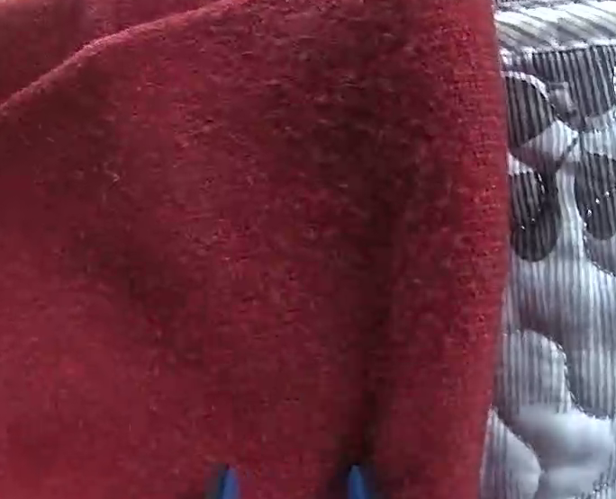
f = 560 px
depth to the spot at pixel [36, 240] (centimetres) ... 15.0
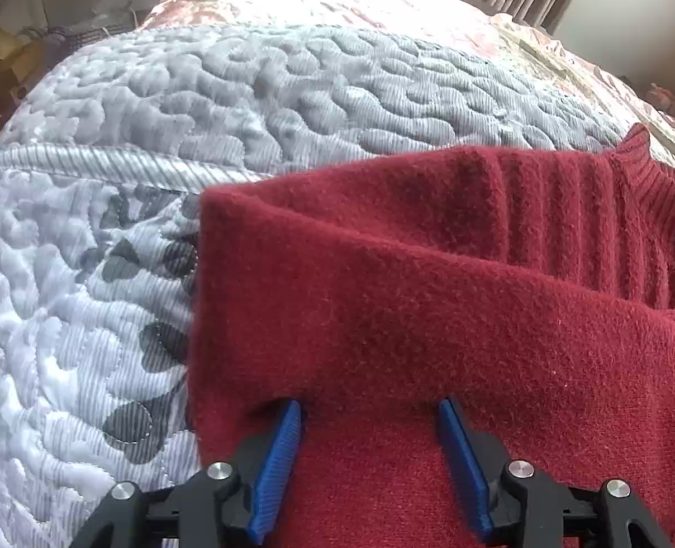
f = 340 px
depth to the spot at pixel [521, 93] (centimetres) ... 17.4
